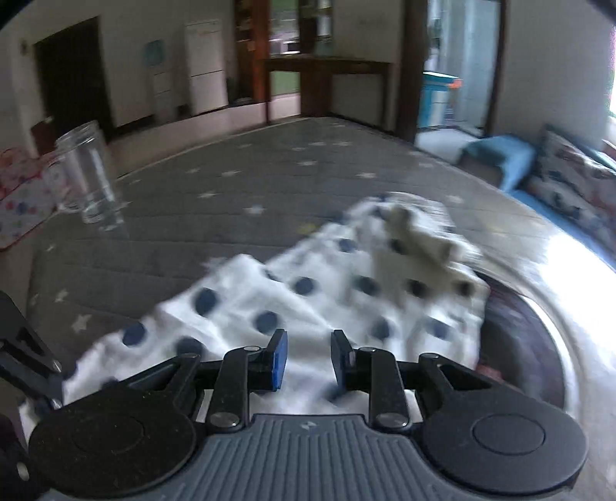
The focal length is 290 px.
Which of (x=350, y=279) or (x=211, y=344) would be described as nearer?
(x=211, y=344)

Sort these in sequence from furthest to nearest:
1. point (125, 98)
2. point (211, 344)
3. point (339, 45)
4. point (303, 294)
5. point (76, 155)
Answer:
point (125, 98)
point (339, 45)
point (76, 155)
point (303, 294)
point (211, 344)

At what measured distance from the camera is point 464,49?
8.569 ft

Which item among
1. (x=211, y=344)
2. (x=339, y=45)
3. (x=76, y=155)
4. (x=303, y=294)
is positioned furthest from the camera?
(x=339, y=45)

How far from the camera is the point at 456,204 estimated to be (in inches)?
14.42

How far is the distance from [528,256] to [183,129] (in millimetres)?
3810

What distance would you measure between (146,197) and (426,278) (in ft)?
1.325

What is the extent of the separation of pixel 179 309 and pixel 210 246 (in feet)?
0.406

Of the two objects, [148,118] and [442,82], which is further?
[148,118]

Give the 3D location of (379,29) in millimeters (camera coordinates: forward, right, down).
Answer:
(1740, 605, -2002)

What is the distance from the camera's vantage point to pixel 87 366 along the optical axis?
143 mm

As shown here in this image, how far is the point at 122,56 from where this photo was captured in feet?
8.381

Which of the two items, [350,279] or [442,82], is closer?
[350,279]

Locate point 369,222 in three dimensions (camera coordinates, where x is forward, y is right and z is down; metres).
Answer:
(0.315, 0.069, -0.051)

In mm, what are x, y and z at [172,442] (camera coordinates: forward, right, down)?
(46, -28, 36)

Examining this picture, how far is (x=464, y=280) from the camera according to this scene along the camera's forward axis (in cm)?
24.8

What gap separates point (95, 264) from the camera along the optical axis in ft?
0.911

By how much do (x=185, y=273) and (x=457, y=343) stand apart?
0.255 meters

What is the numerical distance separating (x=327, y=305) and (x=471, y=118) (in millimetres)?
4473

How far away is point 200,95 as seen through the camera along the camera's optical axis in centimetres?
331.2

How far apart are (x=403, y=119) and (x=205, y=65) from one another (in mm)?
2868

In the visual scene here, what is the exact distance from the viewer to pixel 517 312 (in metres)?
0.227

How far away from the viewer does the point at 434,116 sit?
2.750 meters
